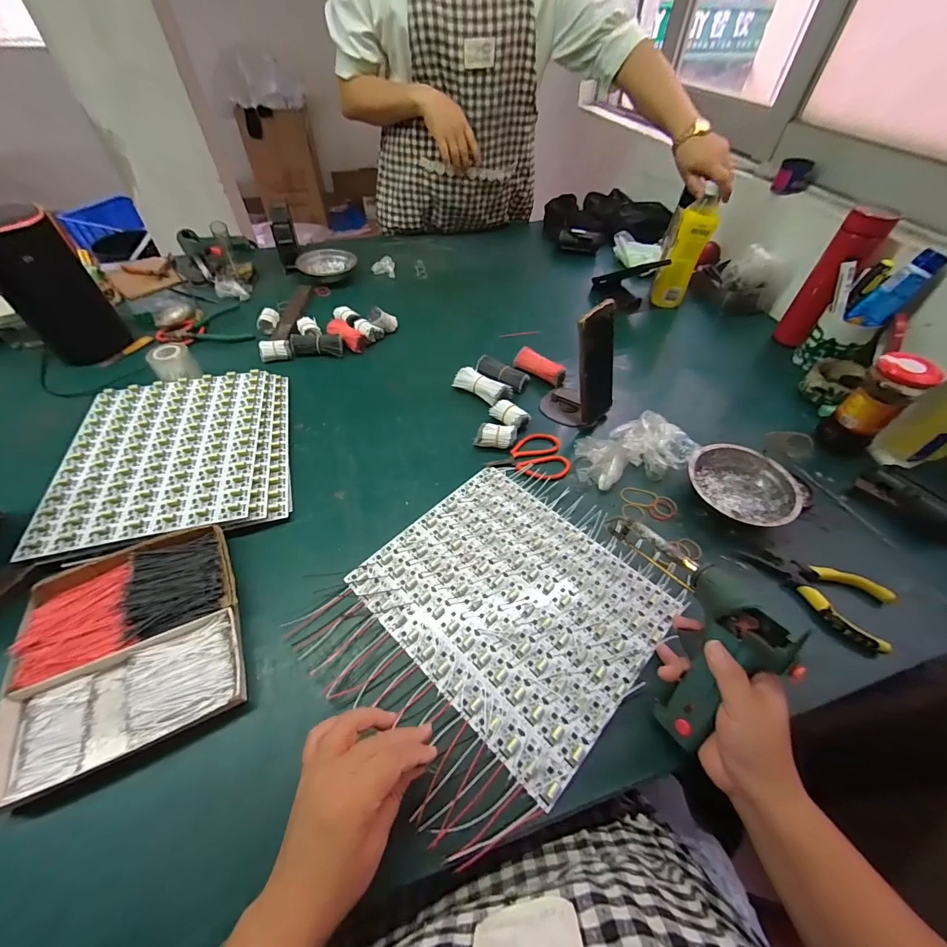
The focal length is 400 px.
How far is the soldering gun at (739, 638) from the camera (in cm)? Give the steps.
Edge pixels: (608, 528), (799, 658)
Real size parallel to the image plane ≈ 20.9 cm
Apparent size = √((799 - 608)² + (658 - 528)²) = 231 px
Distance from the camera = focal length × real size / apparent size = 400 × 20.9 / 231 = 36.2 cm
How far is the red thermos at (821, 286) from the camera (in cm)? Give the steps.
Edge pixels: (879, 210), (780, 345)
Real size parallel to the image plane ≈ 27.1 cm
Apparent size = √((879 - 780)² + (345 - 210)²) = 167 px
Distance from the camera = focal length × real size / apparent size = 400 × 27.1 / 167 = 64.9 cm
